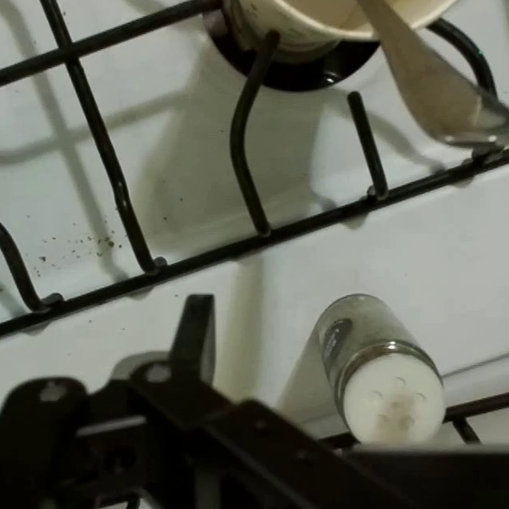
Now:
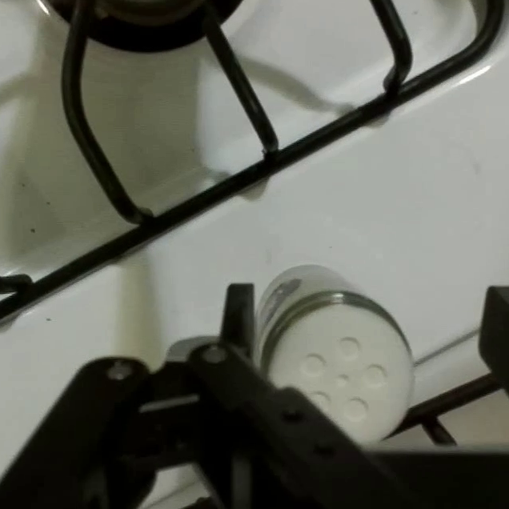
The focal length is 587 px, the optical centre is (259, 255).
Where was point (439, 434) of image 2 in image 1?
[465, 431]
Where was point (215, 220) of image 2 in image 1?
[319, 240]
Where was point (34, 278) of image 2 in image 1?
[169, 262]
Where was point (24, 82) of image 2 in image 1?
[177, 99]
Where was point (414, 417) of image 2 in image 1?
[448, 416]
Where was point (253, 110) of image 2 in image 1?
[375, 169]
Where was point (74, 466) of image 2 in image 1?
on the gripper
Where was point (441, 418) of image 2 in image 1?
[467, 419]
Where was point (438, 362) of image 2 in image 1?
[471, 375]
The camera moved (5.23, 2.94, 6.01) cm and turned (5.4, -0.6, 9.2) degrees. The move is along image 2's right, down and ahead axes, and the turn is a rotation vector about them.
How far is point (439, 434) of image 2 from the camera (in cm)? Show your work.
In image 1: (465, 431)
Lens distortion: small
Corrected for the turn = (465, 431) rotated by (-5.4, 0.6, -9.2) degrees = (509, 456)
Shift in x = 509 − 439 = 70 px
Pixels from centre = 509 − 259 = 250 px
Depth = (focal length × move right − pixels from centre × move ahead) / shift = (587 × 5.23 − 250 × 6.01) / 70 = (3070.01 − 1502.5) / 70 = 1567.51 / 70 = 22.4 cm
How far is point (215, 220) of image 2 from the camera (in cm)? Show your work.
In image 1: (319, 240)
Lens distortion: small
Corrected for the turn = (319, 240) rotated by (-5.4, 0.6, -9.2) degrees = (327, 285)
Shift in x = 327 − 215 = 112 px
Pixels from centre = 327 − 259 = 68 px
Depth = (focal length × move right − pixels from centre × move ahead) / shift = (587 × 5.23 − 68 × 6.01) / 112 = (3070.01 − 408.68) / 112 = 2661.33 / 112 = 23.8 cm
